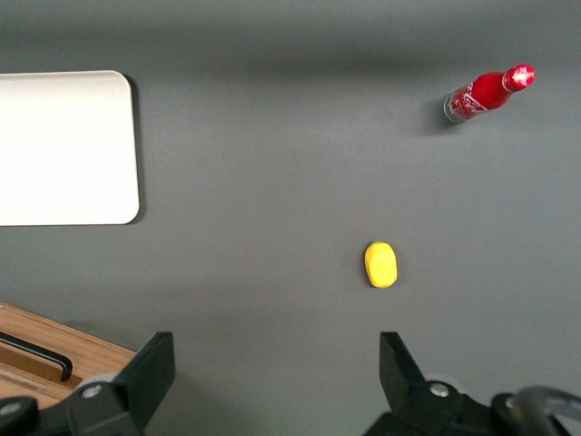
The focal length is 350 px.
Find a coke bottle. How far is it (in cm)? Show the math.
Location: (493, 88)
Opposite edges: (482, 75), (496, 108)
Apparent size = √((496 - 482)² + (108 - 75)²) = 36 px
Actual size ≈ 4.8 cm
Depth = focal length × actual size / apparent size = 350 × 4.8 / 36 = 46.7 cm
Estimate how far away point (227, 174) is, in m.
0.612
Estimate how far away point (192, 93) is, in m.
0.599
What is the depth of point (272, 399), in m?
0.657
